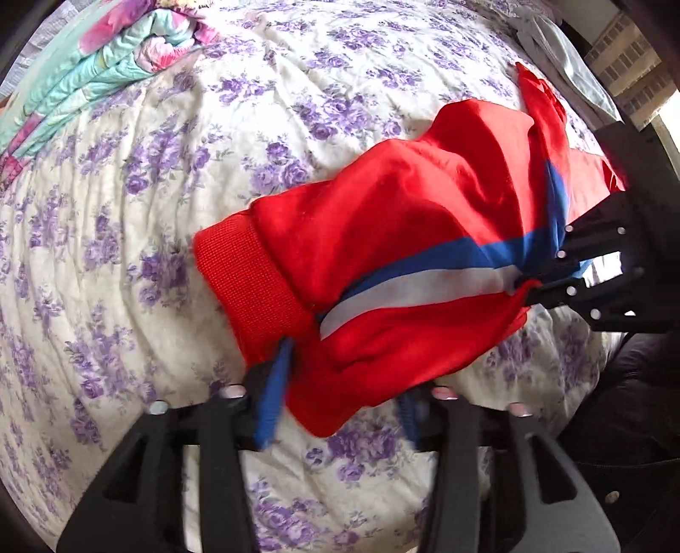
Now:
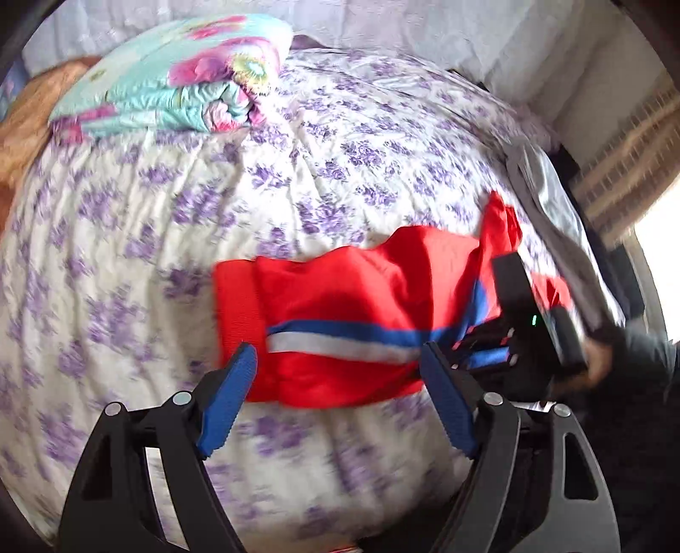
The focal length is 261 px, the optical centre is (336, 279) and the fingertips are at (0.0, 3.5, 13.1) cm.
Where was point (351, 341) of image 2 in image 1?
[432, 275]
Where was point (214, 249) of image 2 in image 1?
[190, 206]
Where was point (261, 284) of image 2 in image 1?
[271, 237]
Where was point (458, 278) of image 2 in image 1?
[528, 164]
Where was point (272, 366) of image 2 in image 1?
[326, 355]
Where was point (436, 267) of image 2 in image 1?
[506, 149]
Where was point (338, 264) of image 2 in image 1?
[382, 166]
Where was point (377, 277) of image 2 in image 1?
[439, 176]
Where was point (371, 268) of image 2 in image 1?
[428, 164]
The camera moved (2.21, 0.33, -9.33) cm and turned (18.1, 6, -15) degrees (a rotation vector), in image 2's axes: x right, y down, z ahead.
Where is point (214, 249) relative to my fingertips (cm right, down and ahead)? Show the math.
Match in image 1: (190, 206)
Lens distortion: noticeable, but triangulation still works here
With the camera's turn undone = (190, 206) rotated by (-18.1, -6, 15) degrees = (176, 249)
Shift in x = 176 - 214 = -38 px
Pixels from centre = 176 - 336 = -160 px
Depth = (focal length * move right - pixels from centre * move ahead) / shift = (261 * 2.21 - (-160) * (-9.33)) / (-38) = (576.81 - 1492.8) / (-38) = -915.99 / (-38) = 24.1 cm
Right of the camera ≈ -12.4 cm
Down from the camera ≈ -3.0 cm
From the fingertips = (right, down, depth) - fingertips = (-12.4, -3.0, 24.1) - (0.0, 3.5, 13.1) = (-12.4, -6.5, 11.0) cm
Between the fingers? no
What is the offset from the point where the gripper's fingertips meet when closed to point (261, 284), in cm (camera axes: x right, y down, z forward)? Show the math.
Match in image 1: (271, 237)
Lens distortion: too large to triangulate
Depth by eye ≈ 21.3 cm
Right of the camera ≈ -6.3 cm
Down from the camera ≈ 0.4 cm
From the fingertips = (right, down, depth) - fingertips = (-6.3, 0.4, 21.3) - (0.0, 3.5, 13.1) = (-6.3, -3.1, 8.2) cm
Between the fingers? no
